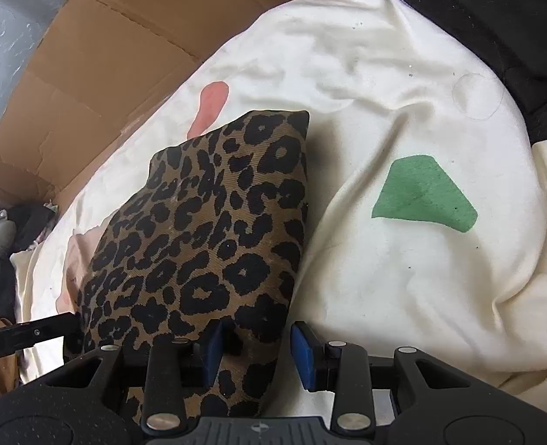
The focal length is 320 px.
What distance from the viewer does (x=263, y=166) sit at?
15.8 cm

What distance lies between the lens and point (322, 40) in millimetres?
242

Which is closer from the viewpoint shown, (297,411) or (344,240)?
(297,411)

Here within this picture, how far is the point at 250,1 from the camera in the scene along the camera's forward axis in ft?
1.075

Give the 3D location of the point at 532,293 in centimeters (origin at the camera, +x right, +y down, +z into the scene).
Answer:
(11.4, 2.8, 10.4)

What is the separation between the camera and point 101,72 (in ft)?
1.341

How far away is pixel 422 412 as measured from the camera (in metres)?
0.053

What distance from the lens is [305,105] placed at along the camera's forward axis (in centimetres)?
23.3

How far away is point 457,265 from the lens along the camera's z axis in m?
0.131

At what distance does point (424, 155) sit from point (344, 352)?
4.86 inches

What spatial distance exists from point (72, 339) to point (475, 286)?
0.294 metres

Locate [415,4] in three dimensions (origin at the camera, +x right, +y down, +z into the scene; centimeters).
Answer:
(11.1, -17.2, 19.0)

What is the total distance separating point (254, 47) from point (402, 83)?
18.1cm

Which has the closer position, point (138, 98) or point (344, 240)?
point (344, 240)

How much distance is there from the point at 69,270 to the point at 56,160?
34.6 cm

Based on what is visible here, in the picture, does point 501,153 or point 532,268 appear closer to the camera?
point 532,268

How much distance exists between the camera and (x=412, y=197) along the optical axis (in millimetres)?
159

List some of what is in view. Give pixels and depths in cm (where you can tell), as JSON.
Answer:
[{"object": "sheet", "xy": [417, 130], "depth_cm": 16.8}, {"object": "garment", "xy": [200, 235]}]
